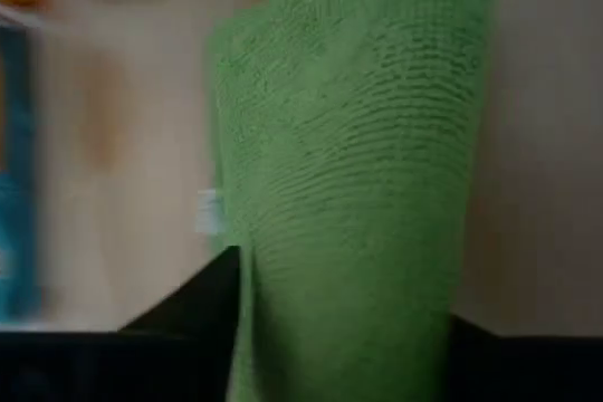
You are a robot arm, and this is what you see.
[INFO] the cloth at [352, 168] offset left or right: Right: 12 millimetres.
